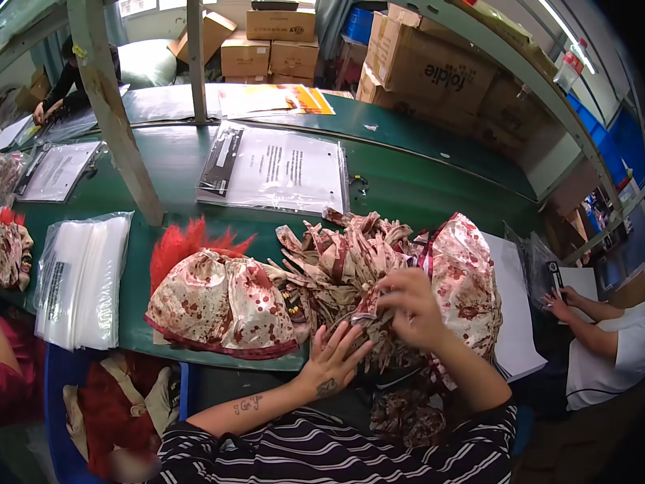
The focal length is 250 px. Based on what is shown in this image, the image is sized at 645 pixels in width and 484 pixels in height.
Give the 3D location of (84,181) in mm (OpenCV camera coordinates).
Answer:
(-767, -211, 508)

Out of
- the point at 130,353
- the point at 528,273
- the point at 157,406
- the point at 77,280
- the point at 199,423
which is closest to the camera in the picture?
the point at 199,423

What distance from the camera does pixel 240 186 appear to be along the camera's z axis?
61.8 cm

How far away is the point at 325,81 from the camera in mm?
2180

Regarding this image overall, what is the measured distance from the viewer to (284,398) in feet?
1.256

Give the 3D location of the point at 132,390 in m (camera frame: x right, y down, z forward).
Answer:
(-0.564, 0.457, 0.485)

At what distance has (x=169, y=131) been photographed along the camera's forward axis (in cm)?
72.8

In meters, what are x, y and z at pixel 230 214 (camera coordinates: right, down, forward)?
(-0.230, -0.069, 0.593)

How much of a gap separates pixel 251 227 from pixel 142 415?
0.637m

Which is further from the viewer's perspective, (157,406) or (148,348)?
(157,406)

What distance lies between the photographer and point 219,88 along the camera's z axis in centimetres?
82.2

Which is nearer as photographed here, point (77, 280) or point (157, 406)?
point (77, 280)

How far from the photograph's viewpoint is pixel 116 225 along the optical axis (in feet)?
1.468

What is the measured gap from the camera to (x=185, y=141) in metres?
0.755

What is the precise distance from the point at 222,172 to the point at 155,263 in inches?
12.25

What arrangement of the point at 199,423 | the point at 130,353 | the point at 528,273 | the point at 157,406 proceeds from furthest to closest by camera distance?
the point at 528,273, the point at 130,353, the point at 157,406, the point at 199,423

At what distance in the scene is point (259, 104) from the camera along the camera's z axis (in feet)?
2.699

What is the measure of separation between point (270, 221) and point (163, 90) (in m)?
1.020

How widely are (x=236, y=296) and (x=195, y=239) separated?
0.151 m

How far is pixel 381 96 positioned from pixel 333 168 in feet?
2.074

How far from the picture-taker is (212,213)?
602 millimetres

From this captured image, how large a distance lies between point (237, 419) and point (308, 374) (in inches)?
6.19

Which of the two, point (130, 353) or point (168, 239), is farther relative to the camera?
point (130, 353)
